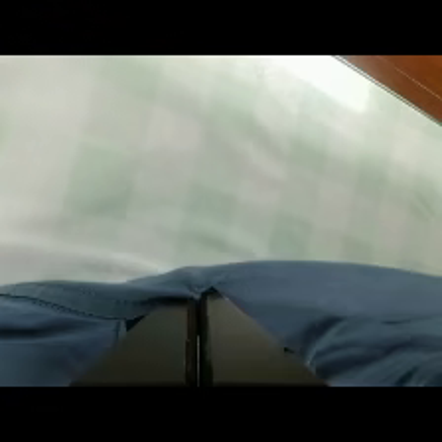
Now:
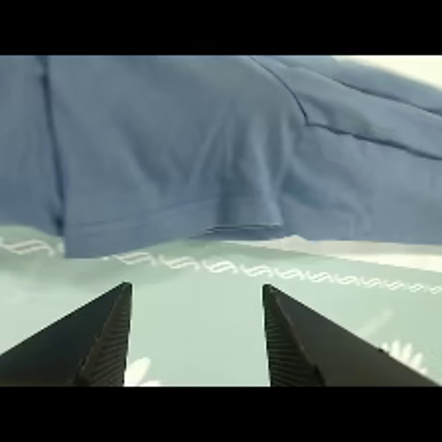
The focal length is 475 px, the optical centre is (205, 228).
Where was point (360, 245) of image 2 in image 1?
out of view
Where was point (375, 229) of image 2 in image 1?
out of view
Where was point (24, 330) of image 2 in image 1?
out of view
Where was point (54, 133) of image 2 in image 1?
out of view
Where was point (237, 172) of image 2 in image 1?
out of view
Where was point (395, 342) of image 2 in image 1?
out of view
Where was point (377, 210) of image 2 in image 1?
out of view
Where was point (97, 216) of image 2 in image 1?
out of view
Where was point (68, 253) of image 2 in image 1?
out of view
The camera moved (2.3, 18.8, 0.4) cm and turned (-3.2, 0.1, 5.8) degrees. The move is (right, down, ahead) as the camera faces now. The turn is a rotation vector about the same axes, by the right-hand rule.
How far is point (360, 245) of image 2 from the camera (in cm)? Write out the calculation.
Same point in image 1: out of view, so can't triangulate
Estimated depth ≈ 42.9 cm
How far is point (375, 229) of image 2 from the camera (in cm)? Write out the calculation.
Same point in image 1: out of view, so can't triangulate
Estimated depth ≈ 44.0 cm
